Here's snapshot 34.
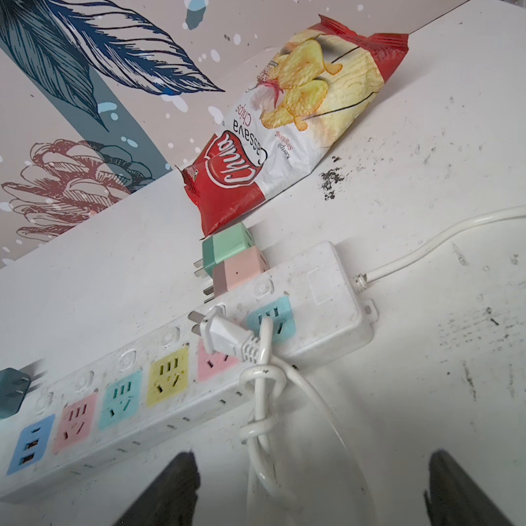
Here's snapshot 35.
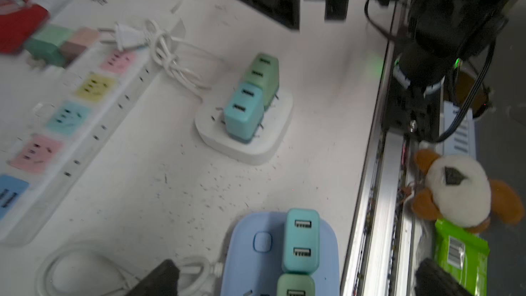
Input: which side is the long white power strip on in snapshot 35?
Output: Left
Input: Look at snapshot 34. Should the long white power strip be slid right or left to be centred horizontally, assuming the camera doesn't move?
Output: Right
